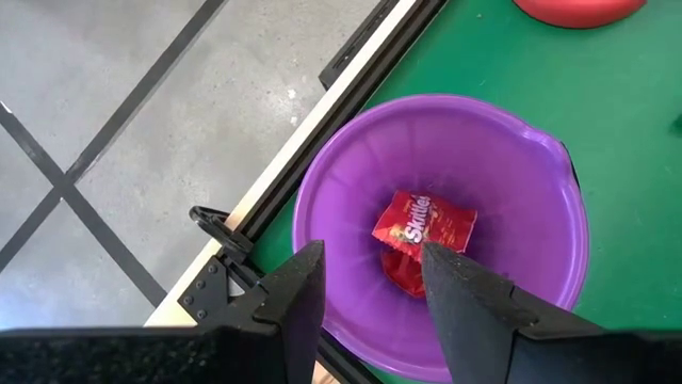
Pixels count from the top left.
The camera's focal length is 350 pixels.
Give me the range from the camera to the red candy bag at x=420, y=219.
28.5 centimetres.

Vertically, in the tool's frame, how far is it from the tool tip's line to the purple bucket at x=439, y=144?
0.4 centimetres up.

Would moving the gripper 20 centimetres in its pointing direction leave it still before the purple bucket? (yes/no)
No.

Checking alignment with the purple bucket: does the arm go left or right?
Right.

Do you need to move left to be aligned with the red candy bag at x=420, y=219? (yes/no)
No.

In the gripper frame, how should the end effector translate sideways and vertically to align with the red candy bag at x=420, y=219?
5.2 centimetres right, 6.0 centimetres down.

